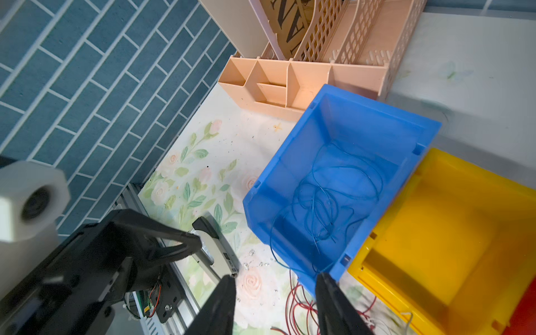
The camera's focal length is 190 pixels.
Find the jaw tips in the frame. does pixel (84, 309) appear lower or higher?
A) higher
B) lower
B
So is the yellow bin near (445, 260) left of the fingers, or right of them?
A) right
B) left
A
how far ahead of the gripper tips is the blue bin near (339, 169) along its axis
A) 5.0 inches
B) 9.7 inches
B
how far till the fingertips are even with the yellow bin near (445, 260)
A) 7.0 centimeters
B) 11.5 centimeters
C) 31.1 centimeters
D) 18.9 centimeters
B
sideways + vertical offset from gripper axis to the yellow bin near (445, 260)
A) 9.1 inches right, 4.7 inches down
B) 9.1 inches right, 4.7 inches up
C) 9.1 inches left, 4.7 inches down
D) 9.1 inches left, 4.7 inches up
A
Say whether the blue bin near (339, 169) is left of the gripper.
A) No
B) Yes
A
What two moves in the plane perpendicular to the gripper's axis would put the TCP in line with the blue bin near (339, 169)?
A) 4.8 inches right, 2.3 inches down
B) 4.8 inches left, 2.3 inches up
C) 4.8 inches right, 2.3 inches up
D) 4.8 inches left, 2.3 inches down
A
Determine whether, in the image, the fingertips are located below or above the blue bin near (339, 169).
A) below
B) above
A
